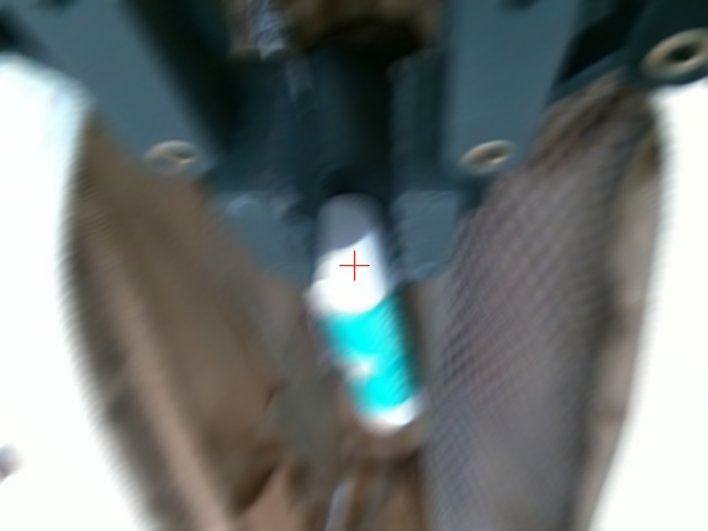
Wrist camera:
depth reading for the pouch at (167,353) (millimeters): 107
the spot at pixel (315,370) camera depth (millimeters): 177
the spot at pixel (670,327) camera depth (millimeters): 203
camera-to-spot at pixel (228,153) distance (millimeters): 79
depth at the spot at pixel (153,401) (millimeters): 102
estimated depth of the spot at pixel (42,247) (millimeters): 199
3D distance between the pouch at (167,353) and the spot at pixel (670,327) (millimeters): 192
